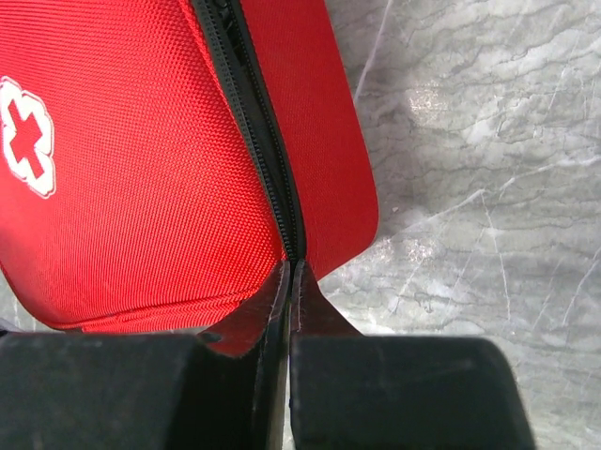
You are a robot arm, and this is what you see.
which is nearer, the spot at (76, 277) or the spot at (499, 83)
(A) the spot at (76, 277)
(B) the spot at (499, 83)
=> (B) the spot at (499, 83)
How far is the spot at (379, 79) from where the picture was taken?
(A) 20.0cm
(B) 13.7cm
=> (A) 20.0cm
Is the separation between the spot at (140, 224) and the camera under 30cm?
(A) No
(B) Yes
=> (B) Yes
From where this photo was taken, how far away is the spot at (36, 174)?
(A) 182.6cm
(B) 40.2cm
(C) 18.8cm
(D) 85.6cm
=> (C) 18.8cm
the camera and the spot at (554, 94) more than 9.7cm apart?
(A) Yes
(B) No
=> (A) Yes
how far between the spot at (76, 277) and the spot at (554, 94)
(A) 18.0cm
(B) 25.8cm
(C) 52.6cm
(D) 36.8cm
=> (B) 25.8cm
